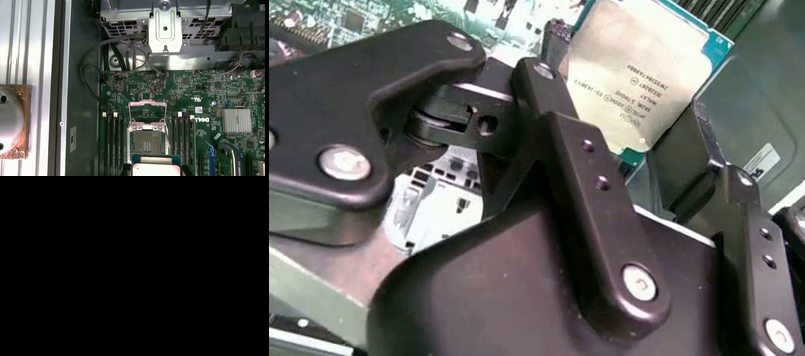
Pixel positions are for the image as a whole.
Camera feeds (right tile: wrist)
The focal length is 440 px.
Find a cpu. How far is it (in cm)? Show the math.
Location: (646, 50)
Edges: (574, 30), (685, 106)
Apparent size = √((685 - 574)² + (106 - 30)²) = 135 px
Physical size ≈ 4.1 cm
Distance from the camera = focal length × physical size / apparent size = 440 × 4.1 / 135 = 13.4 cm
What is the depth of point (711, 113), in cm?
28.3
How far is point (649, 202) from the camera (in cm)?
31.3
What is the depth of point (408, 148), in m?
0.10
